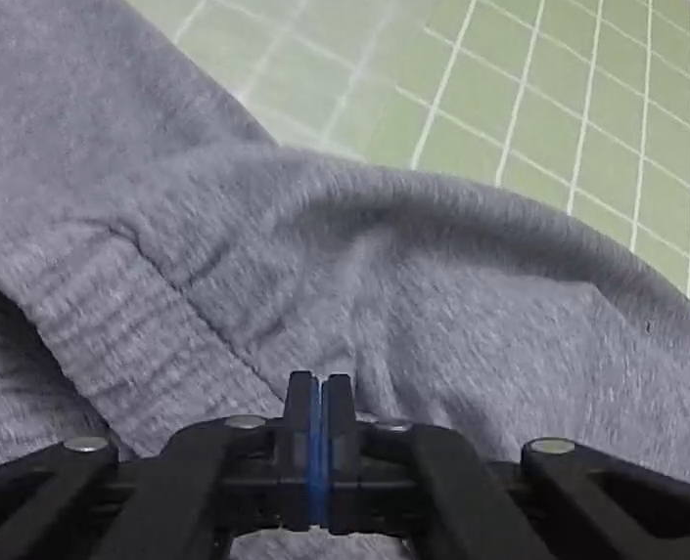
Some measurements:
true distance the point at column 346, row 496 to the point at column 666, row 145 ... 33 centimetres
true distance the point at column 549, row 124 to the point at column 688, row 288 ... 10 centimetres
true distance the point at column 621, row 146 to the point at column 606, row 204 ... 4 centimetres
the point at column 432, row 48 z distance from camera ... 33 centimetres
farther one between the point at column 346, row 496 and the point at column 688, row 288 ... The point at column 688, row 288
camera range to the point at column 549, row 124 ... 34 centimetres
